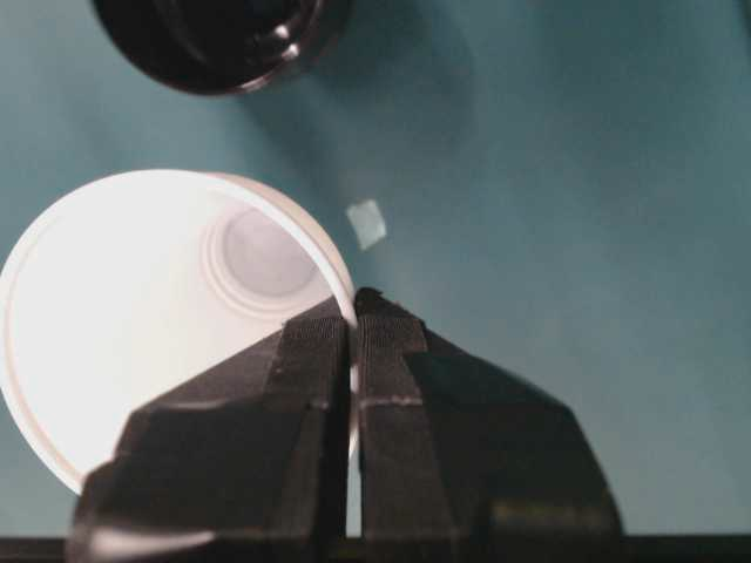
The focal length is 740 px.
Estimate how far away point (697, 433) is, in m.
0.312
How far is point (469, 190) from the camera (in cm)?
28.7
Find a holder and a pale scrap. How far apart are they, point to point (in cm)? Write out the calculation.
Holder: at (217, 40), depth: about 26.6 cm
Pale scrap: at (366, 224), depth: about 29.6 cm
Offset in the image plane: about 8.3 cm
Depth offset = 29.6 - 26.6 = 3.0 cm
Distance = sqrt(offset in the image plane^2 + depth offset^2) = sqrt(8.3^2 + 3.0^2) = 8.8 cm
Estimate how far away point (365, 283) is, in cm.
30.4
